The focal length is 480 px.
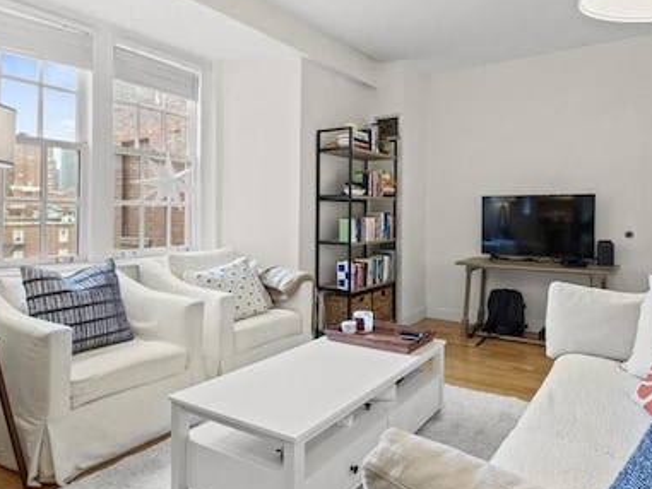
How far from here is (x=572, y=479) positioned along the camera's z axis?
1180 millimetres

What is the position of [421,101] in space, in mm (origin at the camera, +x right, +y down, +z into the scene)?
(976, -1445, 4713)

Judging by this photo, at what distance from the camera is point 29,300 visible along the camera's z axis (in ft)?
7.67

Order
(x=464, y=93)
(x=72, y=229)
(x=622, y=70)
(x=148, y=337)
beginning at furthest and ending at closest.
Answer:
(x=464, y=93), (x=622, y=70), (x=72, y=229), (x=148, y=337)

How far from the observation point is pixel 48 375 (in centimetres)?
195

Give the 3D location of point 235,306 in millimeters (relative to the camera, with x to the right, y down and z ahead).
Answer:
(-565, 392, 3098)

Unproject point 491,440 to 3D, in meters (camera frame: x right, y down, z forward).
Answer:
(0.79, 0.92, 2.21)

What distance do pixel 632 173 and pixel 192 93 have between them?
12.0ft

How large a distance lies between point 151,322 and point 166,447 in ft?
2.20

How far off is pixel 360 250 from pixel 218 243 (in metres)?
1.22

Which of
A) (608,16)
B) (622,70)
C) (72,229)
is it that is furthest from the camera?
(622,70)

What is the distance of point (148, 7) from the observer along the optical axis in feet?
9.56

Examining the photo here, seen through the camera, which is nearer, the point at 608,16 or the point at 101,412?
the point at 608,16

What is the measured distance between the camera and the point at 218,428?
1.82 meters

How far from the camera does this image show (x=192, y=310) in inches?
99.5

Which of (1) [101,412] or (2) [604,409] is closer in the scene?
(2) [604,409]

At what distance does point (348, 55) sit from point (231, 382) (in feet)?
10.2

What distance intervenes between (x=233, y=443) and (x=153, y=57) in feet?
9.40

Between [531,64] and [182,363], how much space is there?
12.6 feet

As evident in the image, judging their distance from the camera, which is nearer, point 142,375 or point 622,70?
point 142,375

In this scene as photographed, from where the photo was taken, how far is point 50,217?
305cm

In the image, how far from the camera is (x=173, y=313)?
256cm

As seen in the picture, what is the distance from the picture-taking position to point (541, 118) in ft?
13.7
